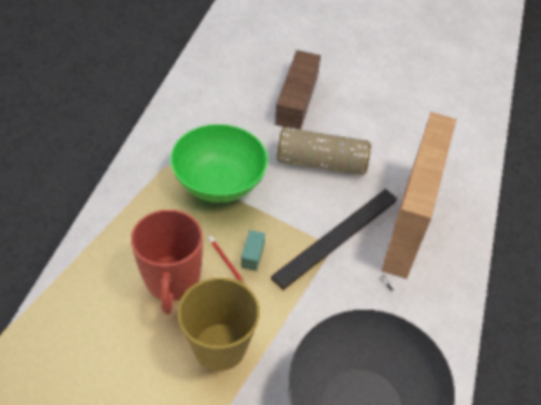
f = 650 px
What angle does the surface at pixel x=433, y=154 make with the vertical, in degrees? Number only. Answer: 90
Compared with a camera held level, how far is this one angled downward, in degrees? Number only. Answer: 50
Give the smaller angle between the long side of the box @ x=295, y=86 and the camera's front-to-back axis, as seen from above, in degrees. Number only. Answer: 11
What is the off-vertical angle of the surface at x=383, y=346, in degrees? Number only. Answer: 38
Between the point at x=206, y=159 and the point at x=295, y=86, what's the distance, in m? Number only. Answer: 0.19
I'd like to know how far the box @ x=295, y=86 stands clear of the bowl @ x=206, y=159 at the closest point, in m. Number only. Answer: 0.08
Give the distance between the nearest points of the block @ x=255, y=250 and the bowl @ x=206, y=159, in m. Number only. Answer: 0.05
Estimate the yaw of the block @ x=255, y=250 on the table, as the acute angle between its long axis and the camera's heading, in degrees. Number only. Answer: 9
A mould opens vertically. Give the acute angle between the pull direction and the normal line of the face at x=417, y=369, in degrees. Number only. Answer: 54
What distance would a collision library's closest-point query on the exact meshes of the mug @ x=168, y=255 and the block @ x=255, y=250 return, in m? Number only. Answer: 0.05
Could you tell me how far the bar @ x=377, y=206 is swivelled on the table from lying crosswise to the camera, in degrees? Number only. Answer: 43
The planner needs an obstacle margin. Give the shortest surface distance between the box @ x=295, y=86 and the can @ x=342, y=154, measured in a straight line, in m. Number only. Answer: 0.03
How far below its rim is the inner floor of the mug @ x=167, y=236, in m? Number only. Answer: 0.09
